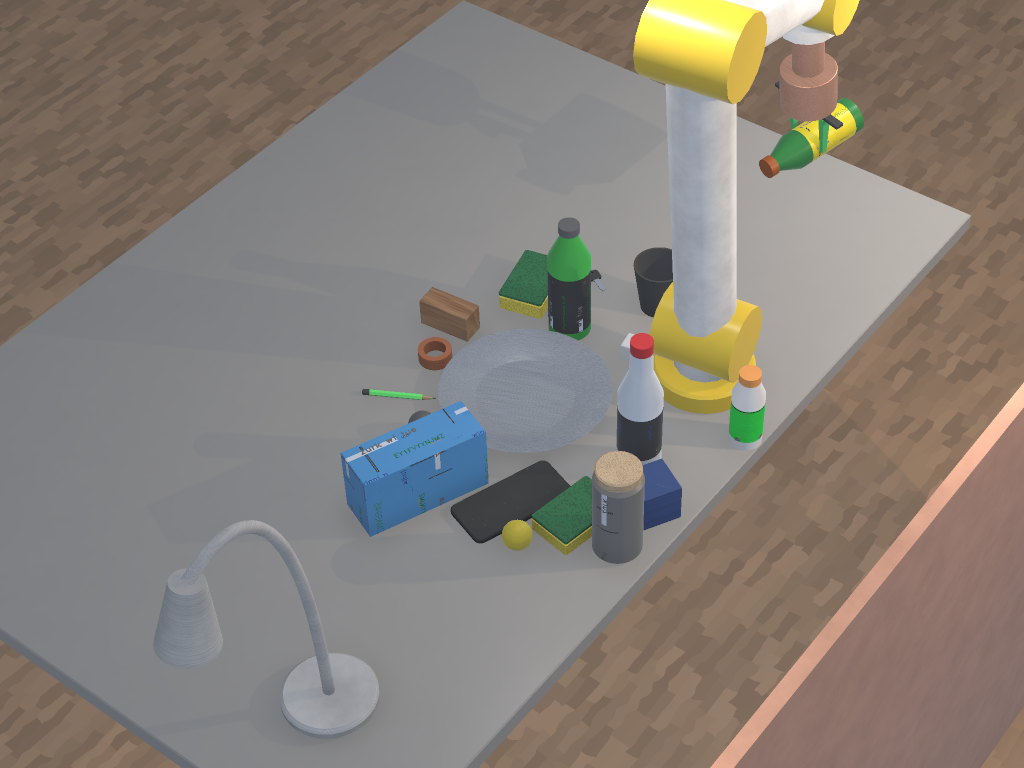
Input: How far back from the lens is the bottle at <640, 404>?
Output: Roughly 250 cm.
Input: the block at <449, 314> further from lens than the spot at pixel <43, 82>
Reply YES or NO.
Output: NO.
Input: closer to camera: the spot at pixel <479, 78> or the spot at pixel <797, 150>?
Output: The spot at pixel <797, 150>.
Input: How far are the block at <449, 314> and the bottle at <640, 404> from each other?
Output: Roughly 40 cm.
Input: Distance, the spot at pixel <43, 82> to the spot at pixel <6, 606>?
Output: Roughly 245 cm.
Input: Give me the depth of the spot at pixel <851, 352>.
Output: Roughly 278 cm.
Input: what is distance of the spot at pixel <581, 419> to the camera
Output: Roughly 267 cm.
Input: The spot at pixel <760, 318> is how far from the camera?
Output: Roughly 267 cm.
